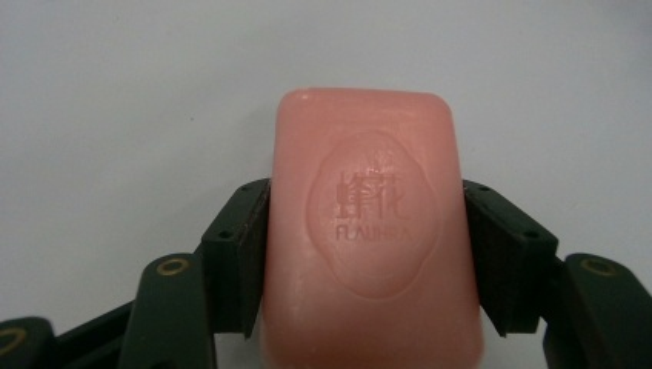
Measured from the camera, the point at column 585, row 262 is 6.5 cm away.
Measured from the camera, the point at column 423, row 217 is 8.0 cm away.
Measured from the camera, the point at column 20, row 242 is 10.4 cm away.
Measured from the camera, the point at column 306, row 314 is 7.3 cm away.
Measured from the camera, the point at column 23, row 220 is 10.7 cm away.
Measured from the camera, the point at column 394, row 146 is 8.4 cm away.
